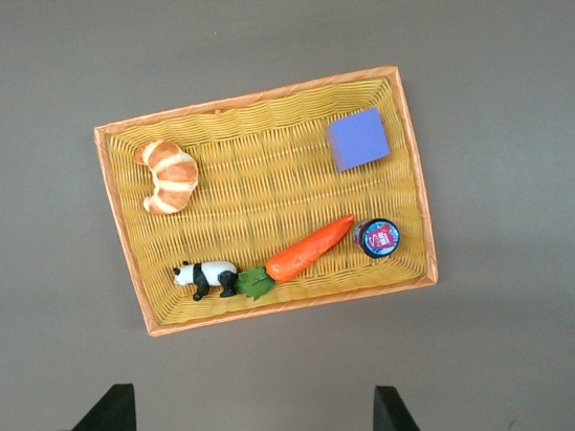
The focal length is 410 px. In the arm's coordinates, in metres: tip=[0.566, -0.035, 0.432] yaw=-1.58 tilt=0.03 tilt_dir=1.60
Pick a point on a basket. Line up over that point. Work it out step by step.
Basket: at (270, 188)
Spot straight below the gripper: (280, 276)
Error right in the image: about -0.012 m
Error up in the image: about 0.121 m
Image right, in the arm's axes = (cos(yaw), sin(yaw)) = (cos(-1.58), sin(-1.58)) = (-0.009, -1.000)
Image up, in the arm's axes = (-sin(yaw), cos(yaw)) = (1.000, -0.009)
Move = error right * image right + error up * image up = -0.012 * (-0.009, -1.000) + 0.121 * (1.000, -0.009) = (0.121, 0.011) m
Goal = tip + move = (0.566, -0.035) + (0.121, 0.011) = (0.687, -0.024) m
Length of the move = sqrt(0.121^2 + 0.011^2) = 0.121 m
Already lined up (within 0.02 m)? 0.121 >= 0.02, so no
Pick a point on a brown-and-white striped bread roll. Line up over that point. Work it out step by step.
Brown-and-white striped bread roll: at (173, 168)
Spot straight below the gripper: (280, 276)
Error right in the image: about -0.138 m
Error up in the image: about 0.147 m
Image right, in the arm's axes = (cos(yaw), sin(yaw)) = (cos(-1.58), sin(-1.58)) = (-0.009, -1.000)
Image up, in the arm's axes = (-sin(yaw), cos(yaw)) = (1.000, -0.009)
Move = error right * image right + error up * image up = -0.138 * (-0.009, -1.000) + 0.147 * (1.000, -0.009) = (0.148, 0.137) m
Goal = tip + move = (0.566, -0.035) + (0.148, 0.137) = (0.714, 0.102) m
Length of the move = sqrt(0.148^2 + 0.137^2) = 0.202 m
Already lined up (within 0.02 m)? 0.202 >= 0.02, so no
